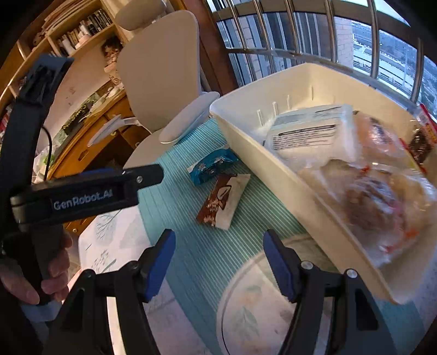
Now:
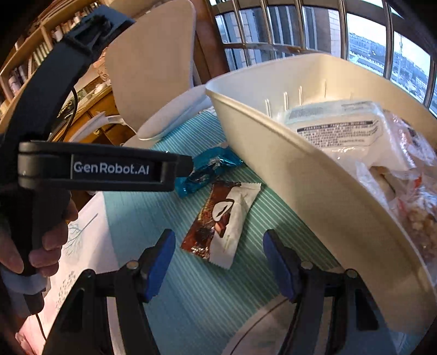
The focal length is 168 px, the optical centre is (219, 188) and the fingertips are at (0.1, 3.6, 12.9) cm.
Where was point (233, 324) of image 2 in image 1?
[230, 271]
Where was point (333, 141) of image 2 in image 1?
[303, 142]
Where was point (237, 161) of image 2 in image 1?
[235, 159]
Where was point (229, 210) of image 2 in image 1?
[228, 191]
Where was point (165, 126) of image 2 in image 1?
[181, 131]
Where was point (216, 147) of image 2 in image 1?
[220, 149]
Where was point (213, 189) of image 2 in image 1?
[218, 179]
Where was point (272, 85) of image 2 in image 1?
[264, 97]
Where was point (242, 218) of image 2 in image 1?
[237, 196]
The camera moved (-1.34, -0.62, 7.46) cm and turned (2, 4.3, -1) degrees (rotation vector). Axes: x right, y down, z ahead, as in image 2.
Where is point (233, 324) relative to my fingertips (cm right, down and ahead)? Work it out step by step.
Same point in image 1: (230, 271)
Lens distortion: too large to triangulate
Depth by eye ~ 10.3 cm
Right of the camera ~ 1.2 cm
Down from the camera ~ 11.2 cm
From the fingertips = (right, down, depth) - fingertips = (1.2, 11.2, 10.3) - (0.1, 3.6, 12.9) = (1.1, 7.6, -2.6) cm
Is that point where the fingertips would close? no
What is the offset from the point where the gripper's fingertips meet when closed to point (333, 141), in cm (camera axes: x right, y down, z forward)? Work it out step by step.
Same point in image 1: (303, 142)
Lens distortion: too large to triangulate
Depth by eye ~ 12.8 cm
Right of the camera ~ 10.9 cm
Down from the camera ~ -4.5 cm
From the fingertips = (right, down, depth) - fingertips = (10.9, -4.5, 12.8) - (0.1, 3.6, 12.9) = (10.8, -8.1, -0.1) cm
Is that point where the fingertips would close? no
